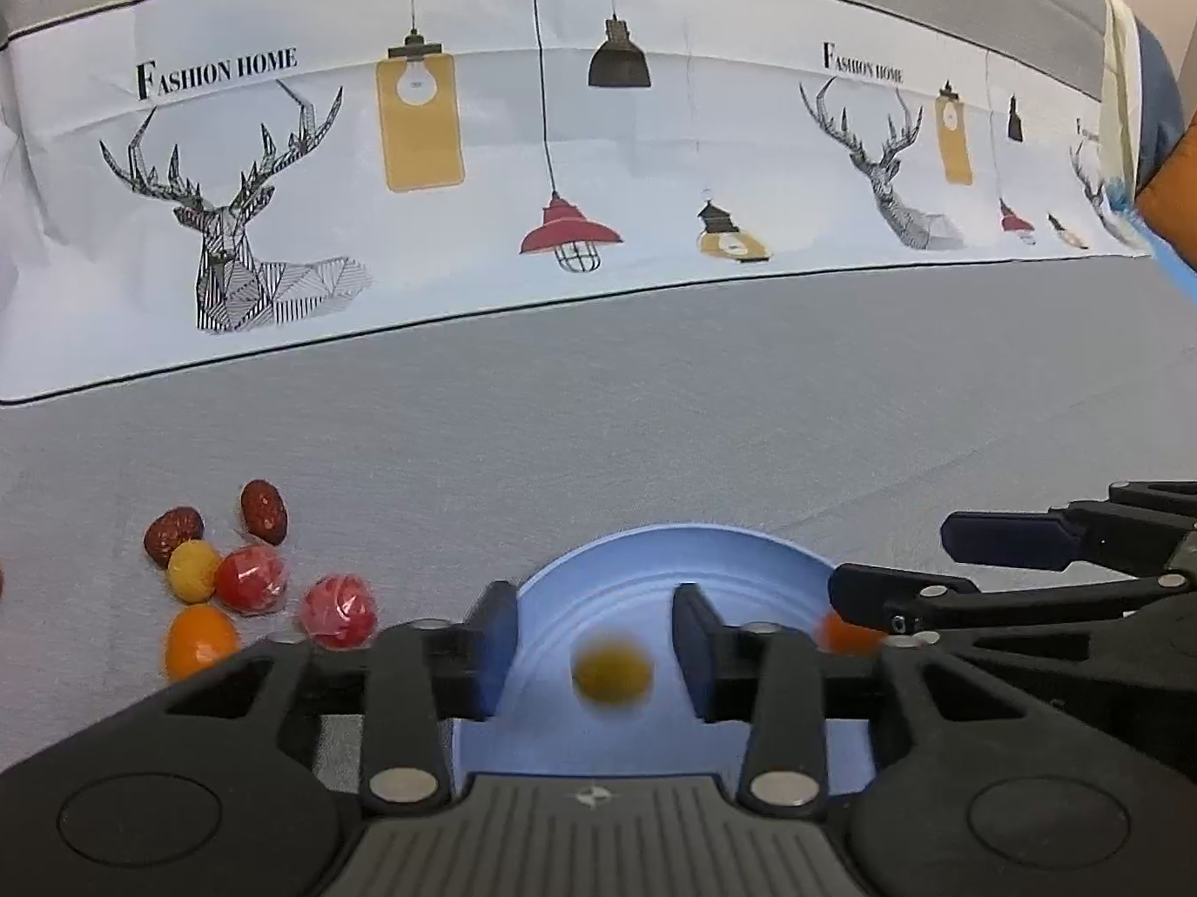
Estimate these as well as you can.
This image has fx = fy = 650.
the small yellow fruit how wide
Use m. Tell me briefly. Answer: The small yellow fruit: about 0.035 m.
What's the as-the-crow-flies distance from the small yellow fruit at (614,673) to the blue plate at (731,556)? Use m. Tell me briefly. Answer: approx 0.076 m
